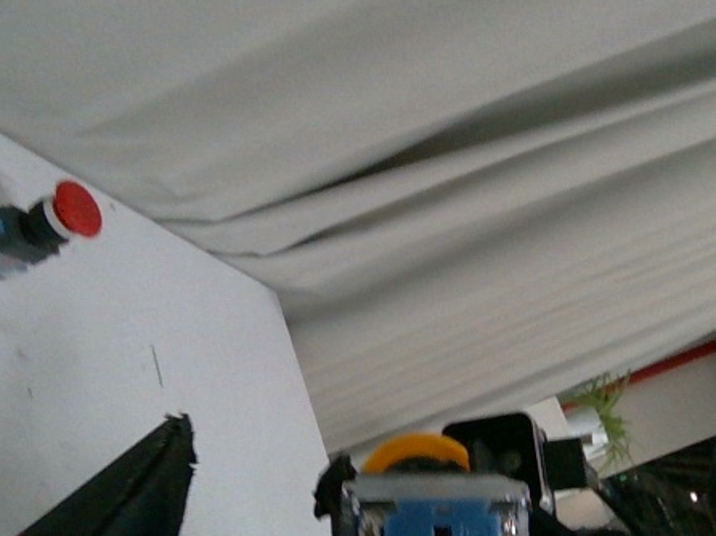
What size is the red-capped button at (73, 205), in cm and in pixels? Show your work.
Real size ~ 3.4 cm
Edge pixels: (57, 189), (99, 231)
Apparent size = sqrt((99 - 57)**2 + (231 - 189)**2) = 59 px
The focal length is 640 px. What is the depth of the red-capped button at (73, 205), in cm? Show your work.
Depth = focal length * real size / apparent size = 640 * 3.4 / 59 = 36.9 cm
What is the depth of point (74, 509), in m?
0.076
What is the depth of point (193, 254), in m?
0.714
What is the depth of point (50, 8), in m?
0.352
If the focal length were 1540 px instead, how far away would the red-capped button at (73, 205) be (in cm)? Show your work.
Depth = focal length * real size / apparent size = 1540 * 3.4 / 59 = 88.7 cm
